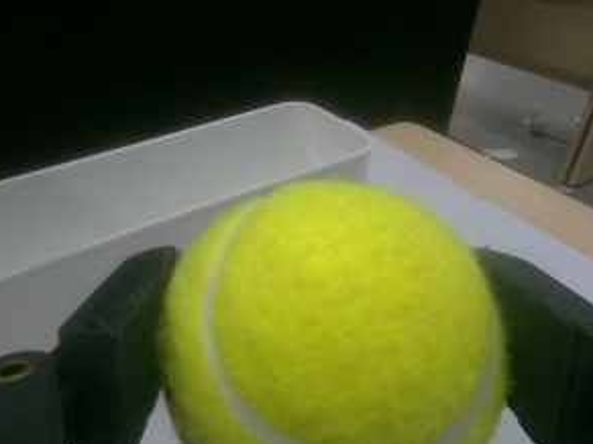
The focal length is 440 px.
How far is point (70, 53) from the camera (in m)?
0.909
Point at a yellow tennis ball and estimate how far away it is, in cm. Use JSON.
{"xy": [331, 333], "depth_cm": 6.6}
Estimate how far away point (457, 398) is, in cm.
7.0
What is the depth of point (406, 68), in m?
1.371
